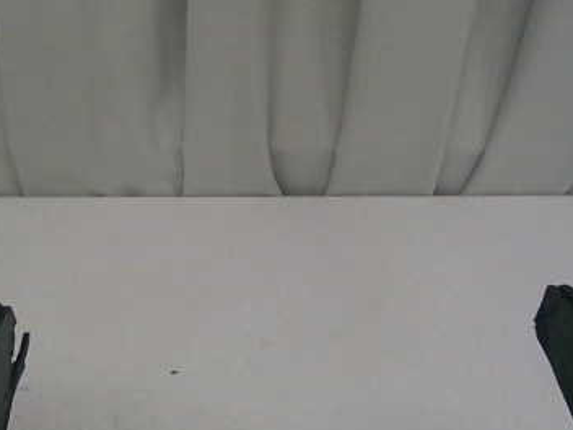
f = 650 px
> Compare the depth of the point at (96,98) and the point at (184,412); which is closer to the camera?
the point at (184,412)
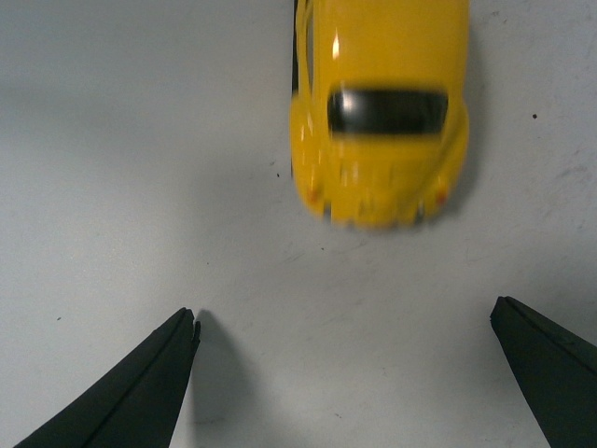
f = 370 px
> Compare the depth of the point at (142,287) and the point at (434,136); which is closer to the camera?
the point at (434,136)
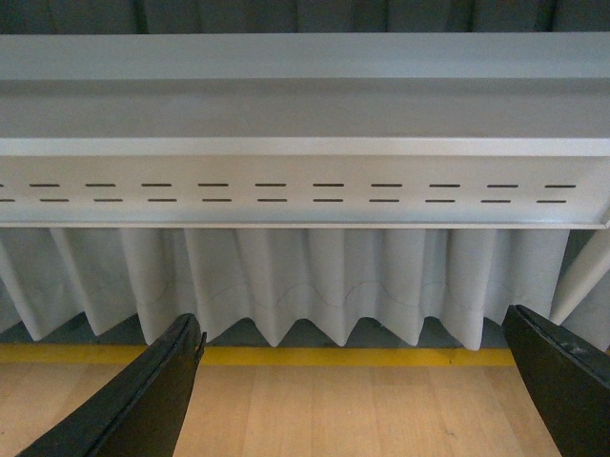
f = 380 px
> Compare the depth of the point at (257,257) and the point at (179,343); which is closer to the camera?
the point at (179,343)
